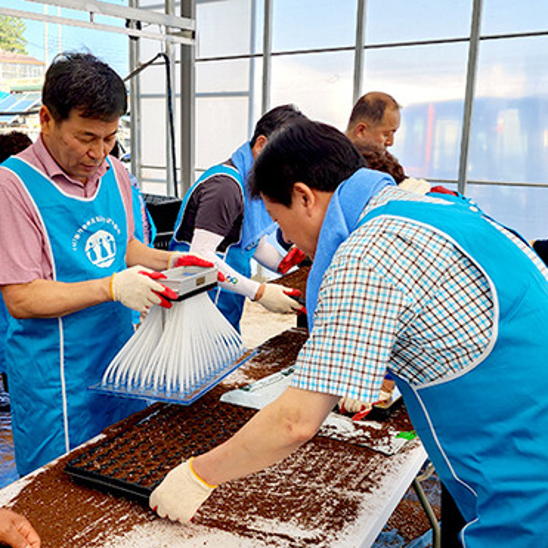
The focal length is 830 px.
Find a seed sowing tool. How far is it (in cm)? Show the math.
Location: (177, 344)
Opposite edges: (133, 396), (216, 269)
Apparent size = sqrt((216 - 133)**2 + (396 - 269)**2) = 152 px
Real size ~ 38.9 cm
Distance = focal length * real size / apparent size = 830 * 38.9 / 152 = 212.4 cm
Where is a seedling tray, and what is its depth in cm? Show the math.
Location: (154, 448)
Opposite edges: (77, 479), (253, 409)
Apparent size = sqrt((253 - 77)**2 + (479 - 409)**2) = 189 px
Real size ~ 42.6 cm
Distance = focal length * real size / apparent size = 830 * 42.6 / 189 = 187.1 cm
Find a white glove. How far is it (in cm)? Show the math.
Location: (180, 494)
Opposite edges: (158, 514), (198, 476)
Apparent size = sqrt((198 - 158)**2 + (514 - 476)**2) = 55 px
Real size ~ 10.6 cm
Distance = focal length * real size / apparent size = 830 * 10.6 / 55 = 160.0 cm
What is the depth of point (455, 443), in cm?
152.9
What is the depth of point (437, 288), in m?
1.432
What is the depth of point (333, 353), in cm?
142.0
